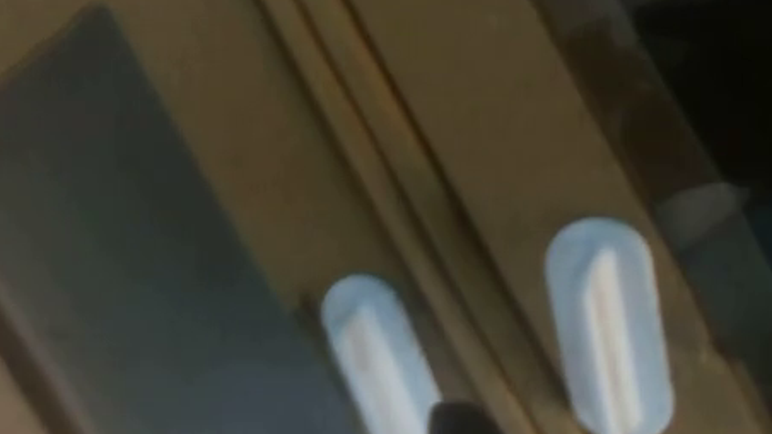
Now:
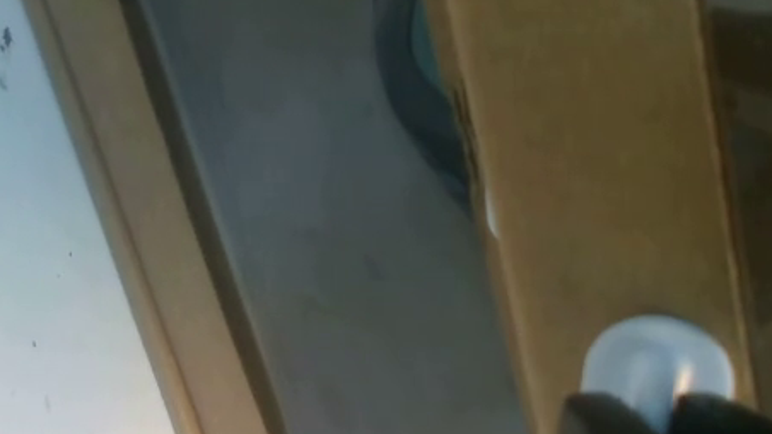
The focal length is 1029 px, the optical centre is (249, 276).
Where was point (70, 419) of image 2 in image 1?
out of view
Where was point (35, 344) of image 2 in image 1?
out of view
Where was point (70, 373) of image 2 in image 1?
out of view
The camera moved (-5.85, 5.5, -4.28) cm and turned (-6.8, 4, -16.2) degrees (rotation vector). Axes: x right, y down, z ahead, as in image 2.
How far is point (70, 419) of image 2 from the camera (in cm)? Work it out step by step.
Same point in image 1: out of view, so can't triangulate
Depth by eye ≈ 27.6 cm
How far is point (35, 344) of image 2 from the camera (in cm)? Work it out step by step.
Same point in image 1: out of view, so can't triangulate
Depth by eye ≈ 26.8 cm
